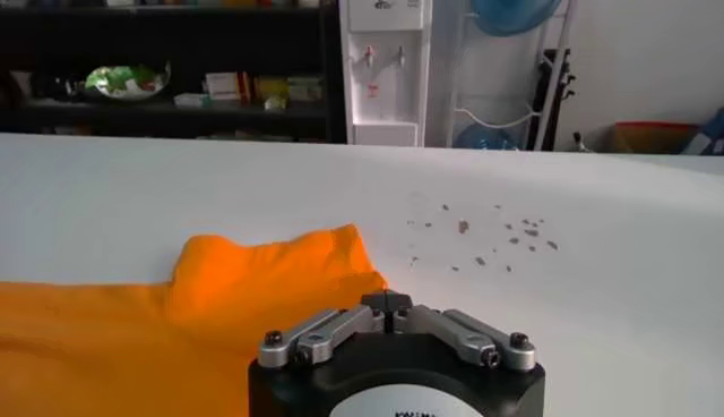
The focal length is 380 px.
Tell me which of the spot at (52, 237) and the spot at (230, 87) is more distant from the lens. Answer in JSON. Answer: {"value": "spot at (230, 87)"}
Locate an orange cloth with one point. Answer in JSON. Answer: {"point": [259, 278]}
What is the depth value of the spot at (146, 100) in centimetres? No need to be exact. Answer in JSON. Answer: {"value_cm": 166}
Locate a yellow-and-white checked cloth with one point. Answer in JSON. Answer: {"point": null}
